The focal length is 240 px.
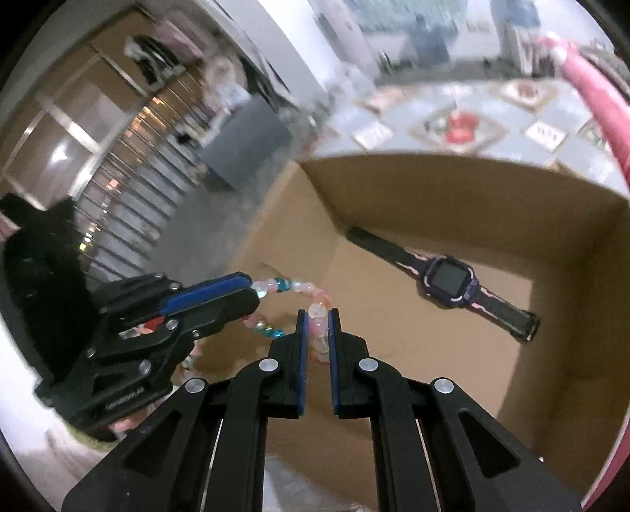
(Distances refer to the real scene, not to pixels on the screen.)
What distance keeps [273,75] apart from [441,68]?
1.29 meters

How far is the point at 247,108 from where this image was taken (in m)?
1.24

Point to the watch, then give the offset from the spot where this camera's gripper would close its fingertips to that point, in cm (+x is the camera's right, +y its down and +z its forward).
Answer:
(449, 277), offset (11.6, -2.0, 7.4)

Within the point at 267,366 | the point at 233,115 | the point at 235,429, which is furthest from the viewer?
the point at 233,115

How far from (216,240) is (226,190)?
0.49 meters

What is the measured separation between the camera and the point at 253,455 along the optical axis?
0.04m

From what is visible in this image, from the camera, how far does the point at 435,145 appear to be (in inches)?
11.68

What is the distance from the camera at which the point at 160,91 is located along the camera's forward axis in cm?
154.3

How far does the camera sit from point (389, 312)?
9.12 inches

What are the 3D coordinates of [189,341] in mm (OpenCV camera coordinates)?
(-44, 27, 69)

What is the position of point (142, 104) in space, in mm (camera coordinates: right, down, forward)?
(-1738, -1503, 1517)

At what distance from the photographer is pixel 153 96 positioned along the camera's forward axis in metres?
1.54

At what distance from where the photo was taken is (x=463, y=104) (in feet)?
1.02

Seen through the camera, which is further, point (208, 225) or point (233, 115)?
point (208, 225)

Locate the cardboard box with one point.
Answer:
[570, 244]

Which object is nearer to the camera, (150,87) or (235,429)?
(235,429)

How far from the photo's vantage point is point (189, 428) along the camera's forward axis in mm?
45

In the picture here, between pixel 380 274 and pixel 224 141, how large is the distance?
4.566ft

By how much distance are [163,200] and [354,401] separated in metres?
2.63
